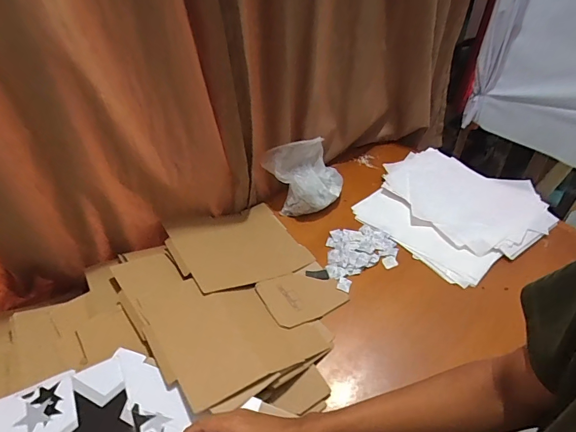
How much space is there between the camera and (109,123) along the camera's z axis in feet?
2.174

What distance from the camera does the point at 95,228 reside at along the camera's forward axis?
811 millimetres

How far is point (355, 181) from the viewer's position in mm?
1146

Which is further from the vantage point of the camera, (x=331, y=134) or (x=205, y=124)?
(x=331, y=134)

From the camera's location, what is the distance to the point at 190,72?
2.312 ft

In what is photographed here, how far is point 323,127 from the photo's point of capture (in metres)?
1.102

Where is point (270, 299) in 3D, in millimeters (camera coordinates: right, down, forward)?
(-39, 187, 827)

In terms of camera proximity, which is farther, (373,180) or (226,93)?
(373,180)

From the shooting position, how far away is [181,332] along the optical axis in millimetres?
688

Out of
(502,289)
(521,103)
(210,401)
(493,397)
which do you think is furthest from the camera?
(521,103)

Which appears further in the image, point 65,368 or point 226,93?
point 226,93

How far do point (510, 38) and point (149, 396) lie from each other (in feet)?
4.770

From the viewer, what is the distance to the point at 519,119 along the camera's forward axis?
4.268ft

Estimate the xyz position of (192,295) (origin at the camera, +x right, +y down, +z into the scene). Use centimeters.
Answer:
(-19.7, 16.5, 76.3)

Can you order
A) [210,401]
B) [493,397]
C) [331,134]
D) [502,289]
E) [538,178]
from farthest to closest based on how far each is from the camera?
[538,178] → [331,134] → [502,289] → [210,401] → [493,397]

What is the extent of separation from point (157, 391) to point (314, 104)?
771 millimetres

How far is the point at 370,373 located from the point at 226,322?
304 millimetres

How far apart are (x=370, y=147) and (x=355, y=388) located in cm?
82.4

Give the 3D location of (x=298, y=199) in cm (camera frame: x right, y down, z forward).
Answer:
(3.0, -4.7, 103.0)

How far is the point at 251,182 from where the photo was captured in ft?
3.357

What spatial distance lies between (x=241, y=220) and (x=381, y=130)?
58.0 centimetres

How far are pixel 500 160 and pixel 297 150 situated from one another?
1.505m

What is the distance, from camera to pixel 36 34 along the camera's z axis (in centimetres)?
51.2
